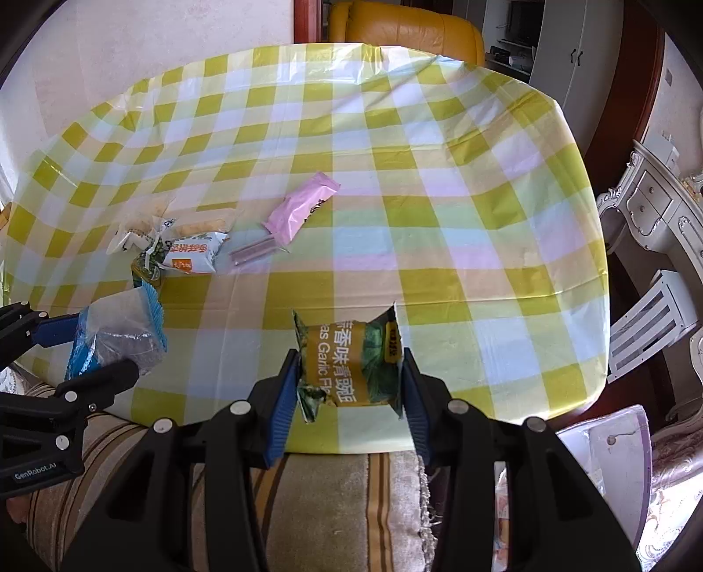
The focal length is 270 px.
Query: Grasp planning: width of the pink packet?
1) 0.03 meters 2) 0.05 meters
Result: 1) 0.03 meters
Query: What's the range from the camera to the pink packet?
1) 0.25 meters 2) 1.20 meters 3) 0.11 meters 4) 0.54 meters
Result: 1) 0.25 meters
